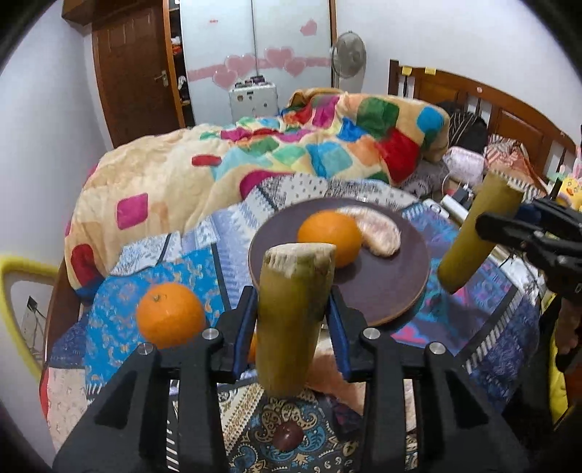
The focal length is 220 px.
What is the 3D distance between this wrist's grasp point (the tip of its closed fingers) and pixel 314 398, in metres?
0.092

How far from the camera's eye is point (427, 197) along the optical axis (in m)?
0.654

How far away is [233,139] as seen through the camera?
784 mm

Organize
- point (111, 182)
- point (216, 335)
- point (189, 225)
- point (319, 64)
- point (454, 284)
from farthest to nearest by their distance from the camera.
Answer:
point (319, 64)
point (111, 182)
point (189, 225)
point (454, 284)
point (216, 335)

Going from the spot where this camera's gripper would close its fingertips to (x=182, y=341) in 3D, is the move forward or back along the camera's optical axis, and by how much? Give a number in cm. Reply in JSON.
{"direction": "forward", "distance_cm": 2.3}

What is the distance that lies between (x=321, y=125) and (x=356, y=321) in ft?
2.835

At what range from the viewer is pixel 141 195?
43.1 centimetres

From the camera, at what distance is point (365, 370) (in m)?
0.062

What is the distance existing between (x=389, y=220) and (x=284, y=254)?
191 millimetres

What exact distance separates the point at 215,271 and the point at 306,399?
16.8cm

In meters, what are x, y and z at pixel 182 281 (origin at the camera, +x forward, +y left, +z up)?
(0.234, 0.127, -0.054)

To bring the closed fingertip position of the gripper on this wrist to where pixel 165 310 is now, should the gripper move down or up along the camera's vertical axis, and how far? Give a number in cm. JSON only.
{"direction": "down", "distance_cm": 2.7}

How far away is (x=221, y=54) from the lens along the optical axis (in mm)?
1350

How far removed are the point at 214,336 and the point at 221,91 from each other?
6.681 feet

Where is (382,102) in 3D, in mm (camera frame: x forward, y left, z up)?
(587, -293, 428)

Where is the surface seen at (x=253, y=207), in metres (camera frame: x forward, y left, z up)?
(0.399, 0.069, 0.050)

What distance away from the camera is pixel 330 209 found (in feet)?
0.957

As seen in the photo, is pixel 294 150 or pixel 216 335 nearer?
pixel 216 335

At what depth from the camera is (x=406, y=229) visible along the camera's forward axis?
24.4cm

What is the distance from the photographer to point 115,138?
68.86 inches

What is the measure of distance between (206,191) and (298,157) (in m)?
0.235

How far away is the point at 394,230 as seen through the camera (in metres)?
0.233

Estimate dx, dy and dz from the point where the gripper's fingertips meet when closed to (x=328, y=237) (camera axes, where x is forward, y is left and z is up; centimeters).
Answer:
(7.4, -3.4, 3.3)

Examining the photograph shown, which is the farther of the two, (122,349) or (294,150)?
(294,150)

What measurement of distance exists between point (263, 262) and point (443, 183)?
729mm

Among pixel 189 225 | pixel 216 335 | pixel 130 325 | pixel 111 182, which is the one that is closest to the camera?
pixel 216 335

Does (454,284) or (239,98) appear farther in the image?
(239,98)
